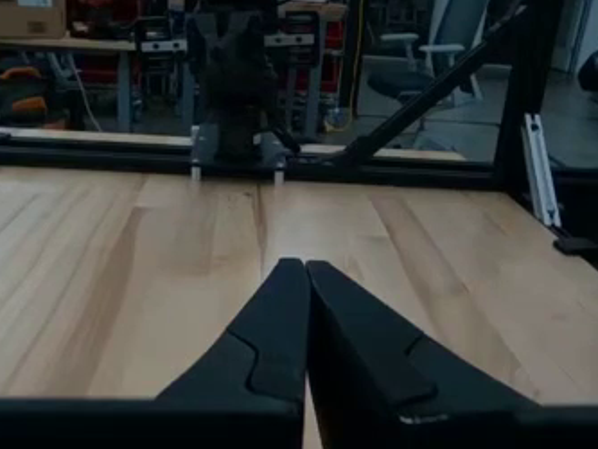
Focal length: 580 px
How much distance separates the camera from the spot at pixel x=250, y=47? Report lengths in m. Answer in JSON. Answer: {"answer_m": 0.547}
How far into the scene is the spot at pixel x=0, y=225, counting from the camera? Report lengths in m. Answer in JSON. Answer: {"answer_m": 0.579}
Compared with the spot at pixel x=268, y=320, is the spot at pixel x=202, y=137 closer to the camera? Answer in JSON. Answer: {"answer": false}
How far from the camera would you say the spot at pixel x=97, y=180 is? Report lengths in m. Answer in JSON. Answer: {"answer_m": 0.716}
